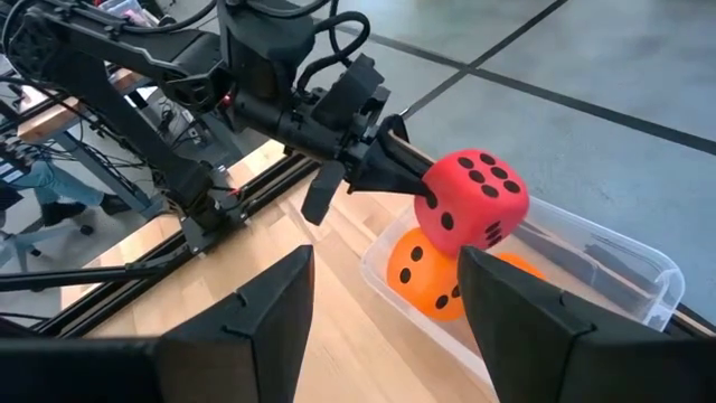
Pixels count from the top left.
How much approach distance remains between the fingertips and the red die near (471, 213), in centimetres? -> 20.5 centimetres
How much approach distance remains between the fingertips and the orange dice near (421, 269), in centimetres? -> 23.1 centimetres
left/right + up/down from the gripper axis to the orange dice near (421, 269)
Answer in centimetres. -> Right by 5.6 centimetres, down by 14.4 centimetres
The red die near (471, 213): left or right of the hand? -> Right
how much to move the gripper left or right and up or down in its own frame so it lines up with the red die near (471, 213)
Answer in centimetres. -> Right by 9.3 centimetres, down by 7.0 centimetres
